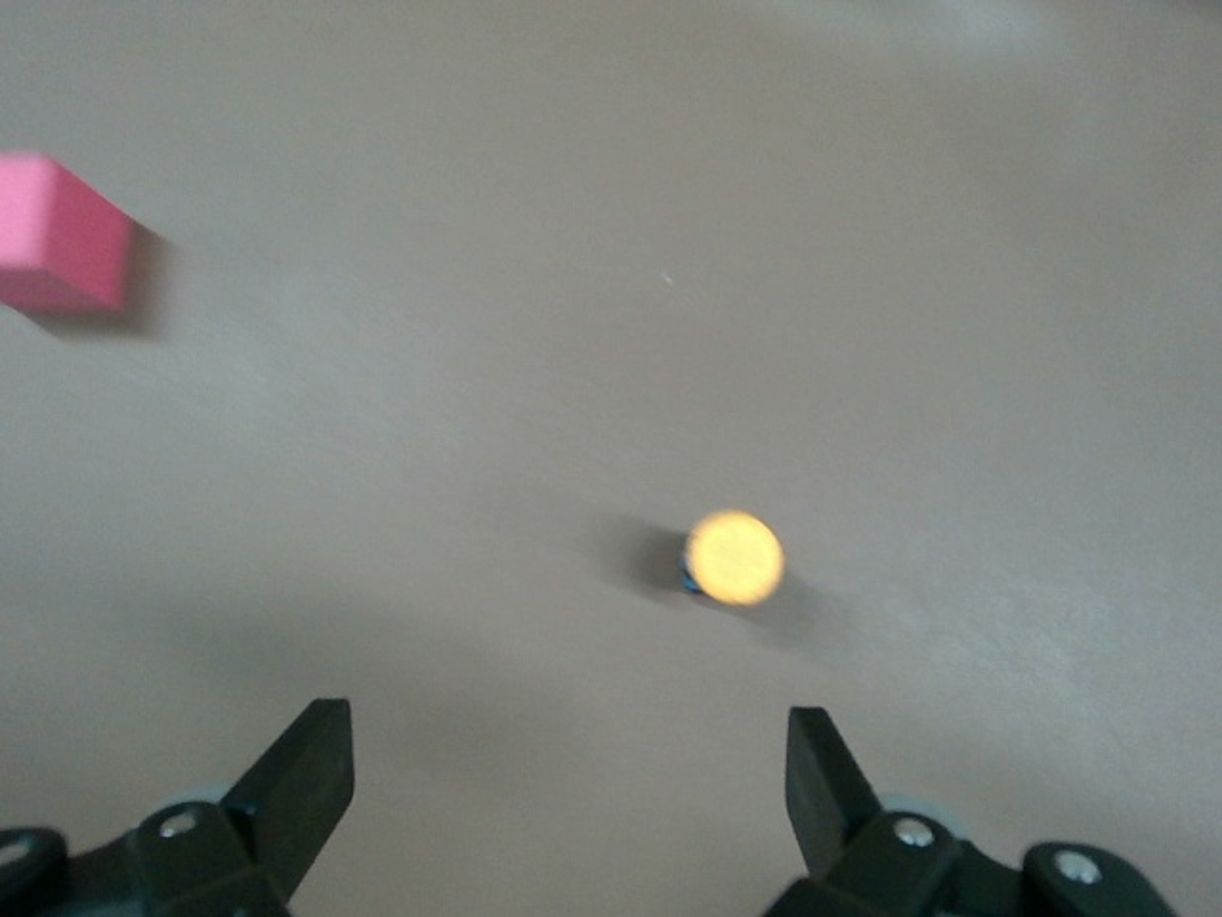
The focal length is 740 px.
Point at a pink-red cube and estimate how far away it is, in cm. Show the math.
Location: (58, 235)
Endpoints: (71, 172), (71, 314)
Size in pixels = 314 - 172 = 142 px
Physical size ≈ 7.6 cm
Distance = focal length × physical size / size in pixels = 740 × 7.6 / 142 = 39.6 cm
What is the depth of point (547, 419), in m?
0.40
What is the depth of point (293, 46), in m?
0.45
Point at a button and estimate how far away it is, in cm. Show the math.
Location: (734, 560)
Endpoints: (686, 542), (784, 575)
Size in pixels = √((784 - 686)² + (575 - 542)²) = 103 px
Physical size ≈ 4.3 cm
Distance = focal length × physical size / size in pixels = 740 × 4.3 / 103 = 30.9 cm
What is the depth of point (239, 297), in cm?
41.8
